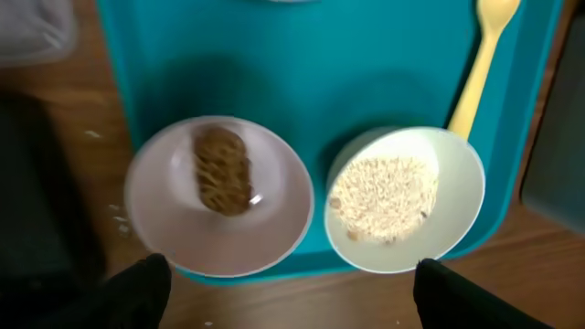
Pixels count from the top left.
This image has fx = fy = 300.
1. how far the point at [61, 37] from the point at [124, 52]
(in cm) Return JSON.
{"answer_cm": 4.0}
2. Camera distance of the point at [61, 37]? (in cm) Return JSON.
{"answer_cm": 19.0}
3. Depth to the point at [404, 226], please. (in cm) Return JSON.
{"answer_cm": 24.9}
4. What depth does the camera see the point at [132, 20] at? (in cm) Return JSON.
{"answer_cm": 19.2}
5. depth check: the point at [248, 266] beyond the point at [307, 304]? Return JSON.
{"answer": false}
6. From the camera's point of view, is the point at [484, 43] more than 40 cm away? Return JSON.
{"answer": false}
